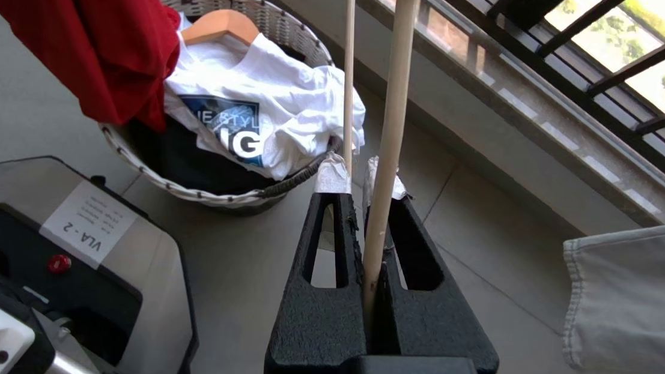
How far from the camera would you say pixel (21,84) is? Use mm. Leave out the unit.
830

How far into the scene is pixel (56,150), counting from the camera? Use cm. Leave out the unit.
81.5

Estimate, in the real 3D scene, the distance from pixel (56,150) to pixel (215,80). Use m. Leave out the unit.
0.481

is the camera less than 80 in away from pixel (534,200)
yes

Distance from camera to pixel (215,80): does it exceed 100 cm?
no

